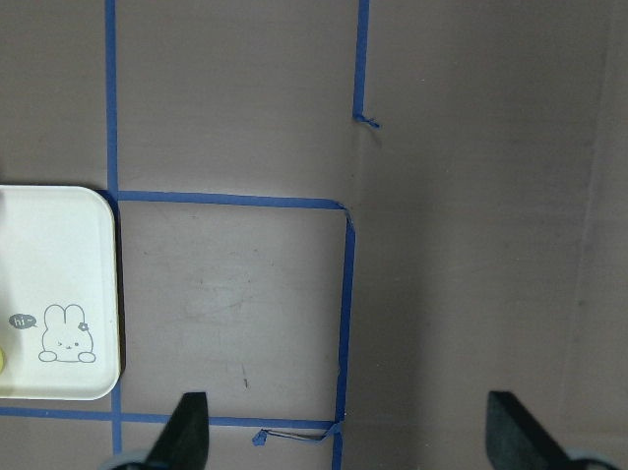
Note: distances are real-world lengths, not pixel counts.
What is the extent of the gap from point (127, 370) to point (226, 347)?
0.358ft

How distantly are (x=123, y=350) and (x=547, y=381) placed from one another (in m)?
0.454

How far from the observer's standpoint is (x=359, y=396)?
0.490m

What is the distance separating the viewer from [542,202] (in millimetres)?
460

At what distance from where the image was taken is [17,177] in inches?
17.96

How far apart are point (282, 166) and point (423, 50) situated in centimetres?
17.6

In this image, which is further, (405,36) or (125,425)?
(125,425)

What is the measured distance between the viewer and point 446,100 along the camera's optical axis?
0.446 m

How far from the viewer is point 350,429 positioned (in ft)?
1.625

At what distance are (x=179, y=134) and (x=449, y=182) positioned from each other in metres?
0.272

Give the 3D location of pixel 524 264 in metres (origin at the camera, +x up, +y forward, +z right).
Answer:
(-0.030, 0.469, 0.216)

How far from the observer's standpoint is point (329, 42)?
0.438 metres

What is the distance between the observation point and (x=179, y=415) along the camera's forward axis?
0.419 ft

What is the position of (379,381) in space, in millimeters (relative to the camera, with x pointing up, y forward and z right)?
(-156, 487, 70)

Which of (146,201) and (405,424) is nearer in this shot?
(146,201)

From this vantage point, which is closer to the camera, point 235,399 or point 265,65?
point 265,65

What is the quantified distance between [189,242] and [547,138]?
14.70 inches

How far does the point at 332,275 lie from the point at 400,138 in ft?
0.506

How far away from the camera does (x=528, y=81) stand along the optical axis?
0.443 m

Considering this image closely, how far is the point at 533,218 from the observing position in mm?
462

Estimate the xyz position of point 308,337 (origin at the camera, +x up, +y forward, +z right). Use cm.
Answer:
(-10.8, 48.0, -0.6)
